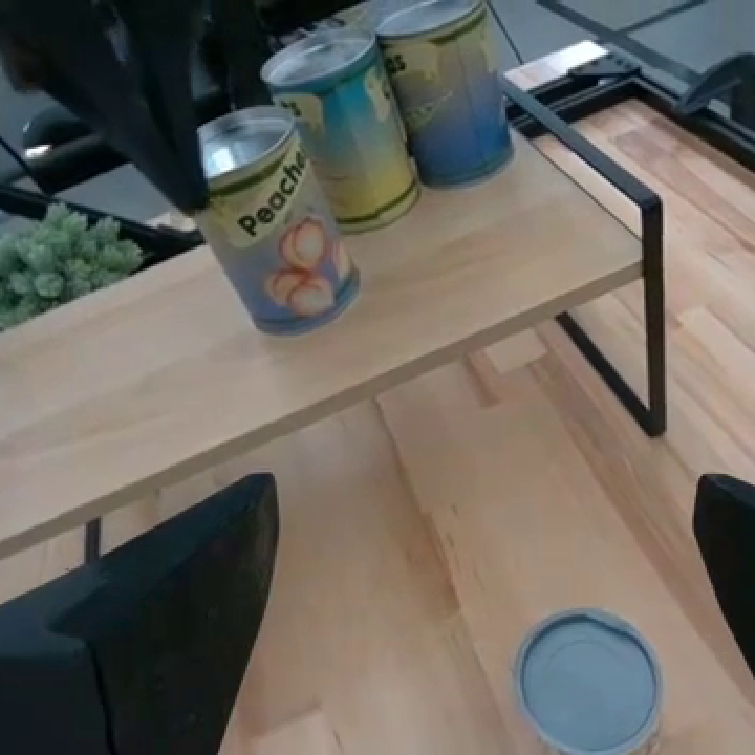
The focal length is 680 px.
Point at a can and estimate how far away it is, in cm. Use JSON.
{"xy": [267, 227], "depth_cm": 32.1}
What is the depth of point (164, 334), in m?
0.41
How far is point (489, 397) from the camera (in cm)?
50.5
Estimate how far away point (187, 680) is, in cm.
7.6
